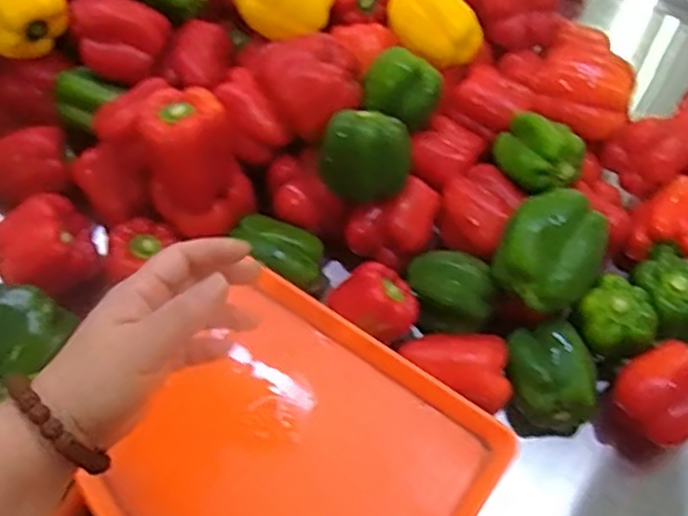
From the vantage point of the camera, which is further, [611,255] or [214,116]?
[611,255]

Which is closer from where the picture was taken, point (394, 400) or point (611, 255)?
point (394, 400)

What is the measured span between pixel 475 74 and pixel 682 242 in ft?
0.905

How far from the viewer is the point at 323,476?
1.671 ft

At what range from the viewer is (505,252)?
0.630 meters

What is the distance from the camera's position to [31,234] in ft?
2.110

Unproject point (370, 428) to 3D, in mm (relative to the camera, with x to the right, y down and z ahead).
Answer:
(20, 128, 529)

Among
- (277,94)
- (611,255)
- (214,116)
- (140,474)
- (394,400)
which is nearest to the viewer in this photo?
(140,474)

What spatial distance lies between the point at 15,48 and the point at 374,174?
0.392m

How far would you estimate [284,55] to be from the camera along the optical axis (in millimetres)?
673

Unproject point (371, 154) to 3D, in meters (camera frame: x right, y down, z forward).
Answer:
(0.025, -0.093, 0.633)

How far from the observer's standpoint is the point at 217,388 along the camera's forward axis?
51.8cm

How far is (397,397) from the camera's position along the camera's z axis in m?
0.539

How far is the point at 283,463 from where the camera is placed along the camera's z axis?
20.11 inches

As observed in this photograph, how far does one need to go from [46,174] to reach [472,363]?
462 mm

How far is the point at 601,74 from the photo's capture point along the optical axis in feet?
2.306

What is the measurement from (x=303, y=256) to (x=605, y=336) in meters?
0.284

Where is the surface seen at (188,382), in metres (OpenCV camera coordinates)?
(-0.111, 0.089, 0.512)

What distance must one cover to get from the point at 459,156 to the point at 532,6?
20.7 centimetres

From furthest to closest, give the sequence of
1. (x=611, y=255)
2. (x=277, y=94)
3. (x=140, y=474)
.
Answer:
1. (x=611, y=255)
2. (x=277, y=94)
3. (x=140, y=474)

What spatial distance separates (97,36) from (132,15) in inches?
1.74

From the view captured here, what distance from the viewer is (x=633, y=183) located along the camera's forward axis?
0.721 metres

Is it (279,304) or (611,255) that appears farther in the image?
(611,255)
